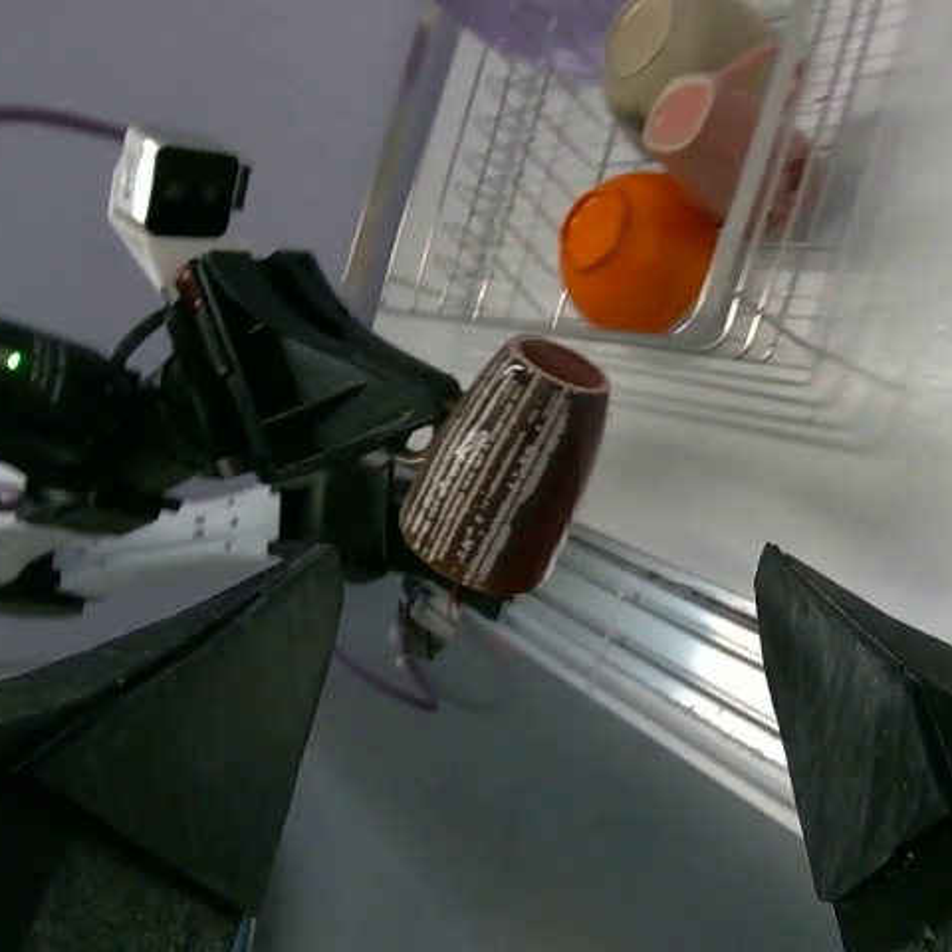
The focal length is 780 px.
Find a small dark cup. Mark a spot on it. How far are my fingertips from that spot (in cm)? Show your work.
Where the fingertips would meet: at (544, 569), depth ≈ 14.9 cm
Small dark cup: at (502, 475), depth ≈ 28.0 cm
Forward = object depth − fingertip depth = 28.0 − 14.9 = 13.1 cm
Right of the fingertips ≈ -2.0 cm
Down from the fingertips ≈ -1.8 cm
Distance = √(forward² + right² + down²) = √(13.1² + (-2.0)² + (-1.8)²) = 13.4 cm
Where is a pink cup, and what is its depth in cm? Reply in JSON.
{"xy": [701, 123], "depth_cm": 39.9}
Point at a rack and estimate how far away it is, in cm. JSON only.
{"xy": [538, 139], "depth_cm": 69.3}
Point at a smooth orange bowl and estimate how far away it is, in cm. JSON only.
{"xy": [639, 242], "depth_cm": 47.3}
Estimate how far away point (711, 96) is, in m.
0.40
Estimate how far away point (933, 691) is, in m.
0.08
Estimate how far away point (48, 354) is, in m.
0.33
